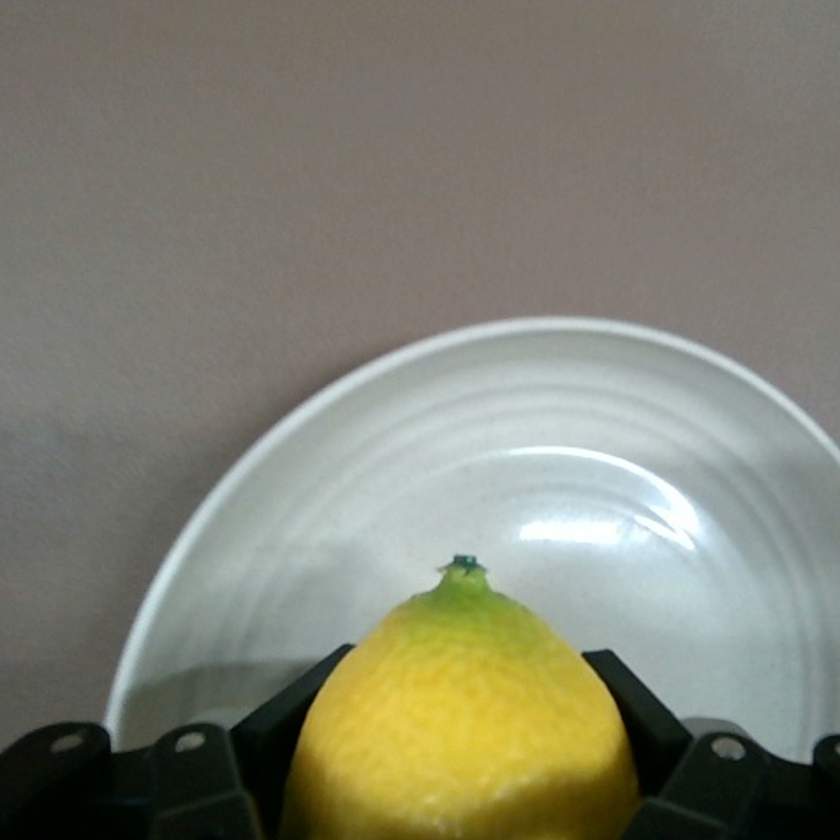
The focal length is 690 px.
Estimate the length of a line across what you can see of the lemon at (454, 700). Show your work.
Physical size ≈ 5.0 cm
Endpoints: (314, 700), (613, 700)
Size in the image = 613 - 314 = 299 px
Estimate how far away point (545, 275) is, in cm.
18.5
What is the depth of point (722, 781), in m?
0.099
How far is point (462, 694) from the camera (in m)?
0.104
